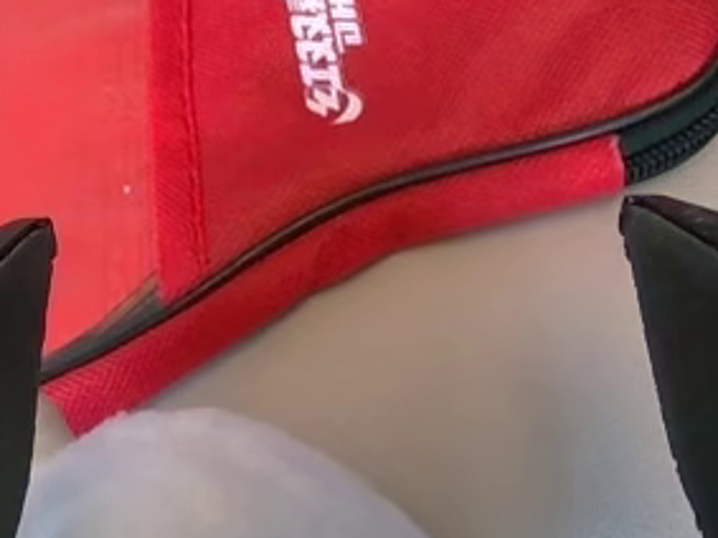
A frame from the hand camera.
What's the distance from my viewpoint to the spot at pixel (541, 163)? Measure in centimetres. 19.6cm
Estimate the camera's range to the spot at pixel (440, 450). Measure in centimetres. 18.7cm
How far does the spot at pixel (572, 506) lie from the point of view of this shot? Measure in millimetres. 178mm
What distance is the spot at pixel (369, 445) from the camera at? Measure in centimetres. 19.0cm
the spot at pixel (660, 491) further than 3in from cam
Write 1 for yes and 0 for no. 1
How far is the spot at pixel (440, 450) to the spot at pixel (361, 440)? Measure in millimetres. 15mm
